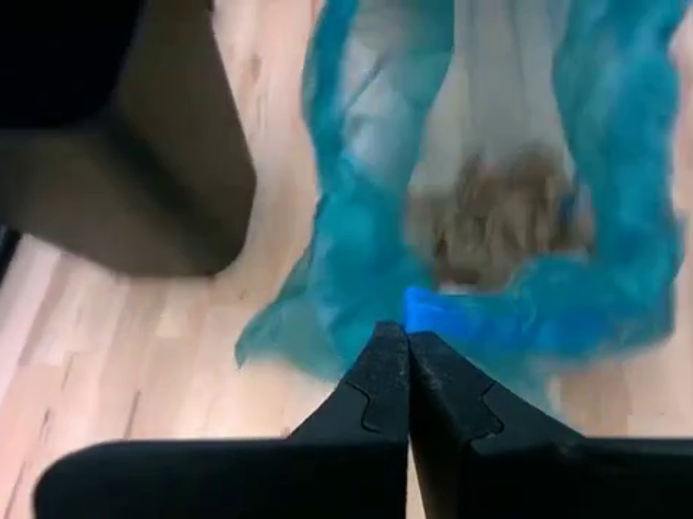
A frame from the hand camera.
Q1. Taking depth into account, what's the distance between the spot at pixel (638, 364) and the spot at pixel (416, 348) in cm? Format: JSON
A1. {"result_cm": 35.9}

Q2. From the camera, how far is the spot at pixel (77, 149) in cm? Format: JSON
A2. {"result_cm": 24.6}

Q3. Figure out whether the spot at pixel (638, 364) or the spot at pixel (259, 28) is nearer the camera. Format: JSON
A3. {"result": "spot at pixel (638, 364)"}

Q4. Camera-wise, the spot at pixel (643, 143) or the spot at pixel (192, 67), which is closer? Format: JSON
A4. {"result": "spot at pixel (643, 143)"}

